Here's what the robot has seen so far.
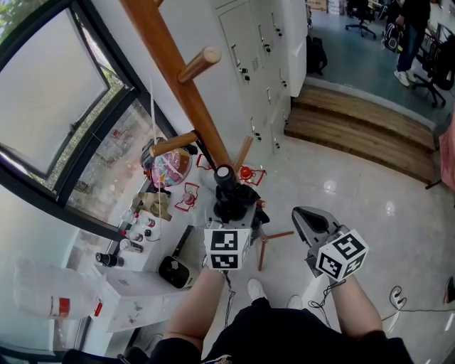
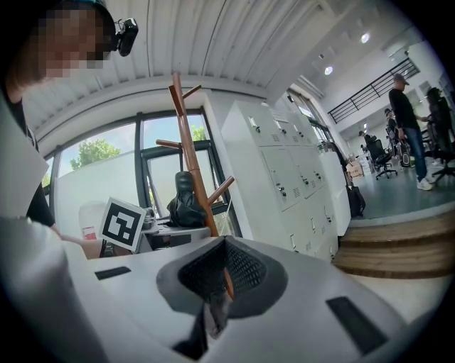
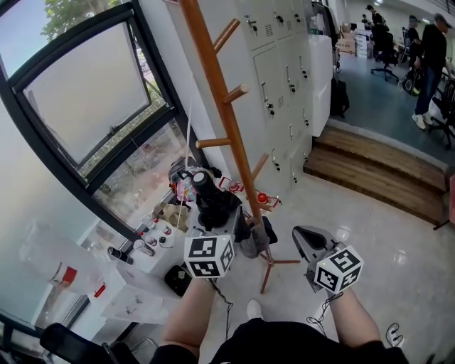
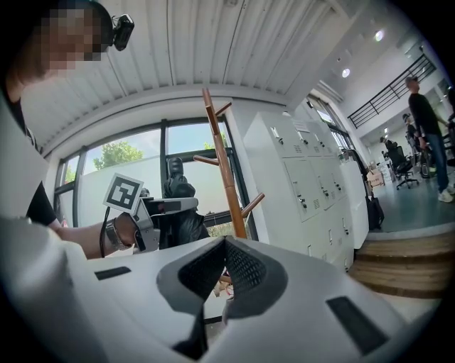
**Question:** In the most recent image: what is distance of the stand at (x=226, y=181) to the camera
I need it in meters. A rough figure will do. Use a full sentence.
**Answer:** The stand at (x=226, y=181) sits 0.31 meters from the camera.

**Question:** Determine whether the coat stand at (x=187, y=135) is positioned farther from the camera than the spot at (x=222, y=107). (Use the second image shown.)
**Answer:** no

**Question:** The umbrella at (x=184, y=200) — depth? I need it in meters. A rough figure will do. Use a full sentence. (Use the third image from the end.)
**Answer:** The umbrella at (x=184, y=200) has a depth from the camera of 0.21 meters.

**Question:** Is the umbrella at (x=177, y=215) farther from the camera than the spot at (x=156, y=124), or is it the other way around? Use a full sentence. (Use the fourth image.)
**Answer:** Out of the umbrella at (x=177, y=215) and the spot at (x=156, y=124), the one further from the camera is the spot at (x=156, y=124).

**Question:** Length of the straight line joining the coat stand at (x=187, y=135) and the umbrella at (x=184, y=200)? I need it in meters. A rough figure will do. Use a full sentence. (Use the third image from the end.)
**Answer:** From the coat stand at (x=187, y=135) to the umbrella at (x=184, y=200) it is 0.19 meters.

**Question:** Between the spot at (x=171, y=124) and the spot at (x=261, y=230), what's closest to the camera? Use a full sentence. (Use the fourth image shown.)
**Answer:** Looking at the spot at (x=171, y=124) and the spot at (x=261, y=230), what sits nearer the lens is the spot at (x=261, y=230).

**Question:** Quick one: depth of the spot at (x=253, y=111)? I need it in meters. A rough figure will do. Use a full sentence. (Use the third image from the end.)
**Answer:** Along the camera's viewing axis, the spot at (x=253, y=111) is 0.76 meters out.

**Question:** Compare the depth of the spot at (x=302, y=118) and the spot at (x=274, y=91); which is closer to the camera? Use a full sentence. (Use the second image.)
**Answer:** Of the spot at (x=302, y=118) and the spot at (x=274, y=91), the shallower in depth is the spot at (x=302, y=118).

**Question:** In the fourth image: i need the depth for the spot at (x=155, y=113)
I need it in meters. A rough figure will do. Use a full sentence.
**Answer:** The range from the camera to the spot at (x=155, y=113) is 1.16 meters.

